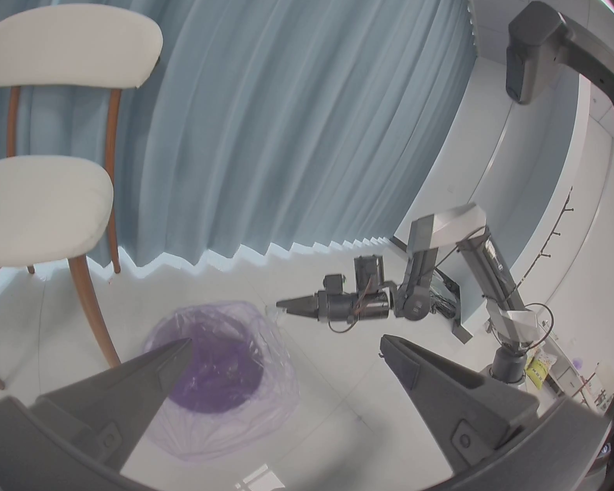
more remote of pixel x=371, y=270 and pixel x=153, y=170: Pixel x=153, y=170
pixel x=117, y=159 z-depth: 39.8 centimeters
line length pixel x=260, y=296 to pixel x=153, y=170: 62.1 centimeters
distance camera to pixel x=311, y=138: 78.1 centimeters
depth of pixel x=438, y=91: 126.9 centimeters
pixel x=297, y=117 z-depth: 73.9 centimeters
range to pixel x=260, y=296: 83.0 centimeters
